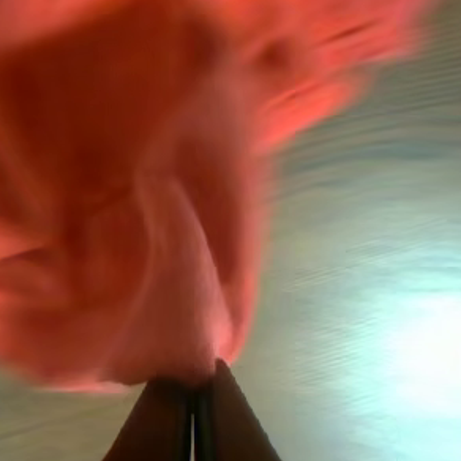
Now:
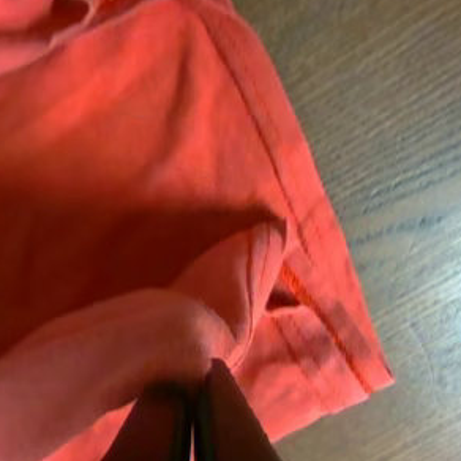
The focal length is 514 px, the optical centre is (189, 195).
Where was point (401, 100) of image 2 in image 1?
out of view
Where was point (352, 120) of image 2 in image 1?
out of view
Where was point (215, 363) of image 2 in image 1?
on the gripper
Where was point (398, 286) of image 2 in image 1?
out of view
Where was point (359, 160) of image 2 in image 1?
out of view
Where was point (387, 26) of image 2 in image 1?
out of view
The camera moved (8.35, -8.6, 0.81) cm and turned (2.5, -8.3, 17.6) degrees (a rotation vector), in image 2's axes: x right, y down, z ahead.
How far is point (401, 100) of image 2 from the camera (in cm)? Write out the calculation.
Same point in image 1: out of view, so can't triangulate
Depth by eye ≈ 18.9 cm
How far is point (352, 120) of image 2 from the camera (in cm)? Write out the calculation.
Same point in image 1: out of view, so can't triangulate
Depth by eye ≈ 19.1 cm
